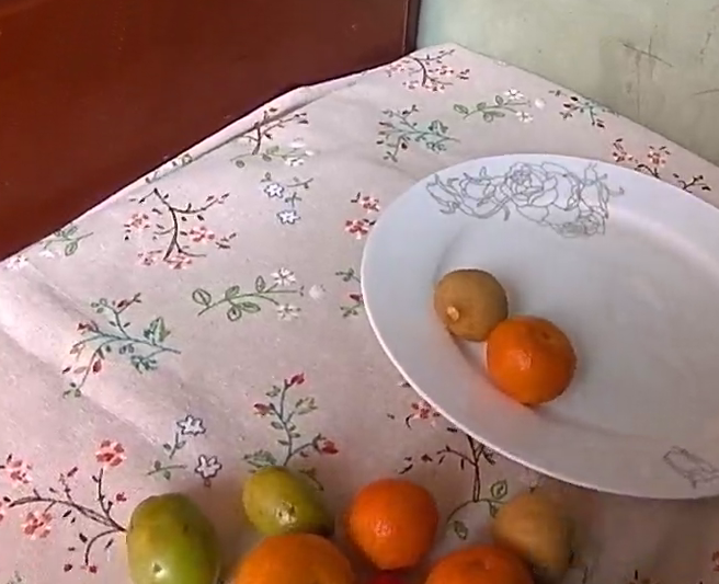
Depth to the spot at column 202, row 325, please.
12.6in
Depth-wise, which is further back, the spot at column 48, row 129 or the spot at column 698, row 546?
The spot at column 48, row 129
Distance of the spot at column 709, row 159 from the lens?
17.1in
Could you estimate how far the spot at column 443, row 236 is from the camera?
14.0in
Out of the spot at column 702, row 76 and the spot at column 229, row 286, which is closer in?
The spot at column 229, row 286
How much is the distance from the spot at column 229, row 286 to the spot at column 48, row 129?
4.3in
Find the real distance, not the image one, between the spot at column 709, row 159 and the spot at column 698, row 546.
10.1in
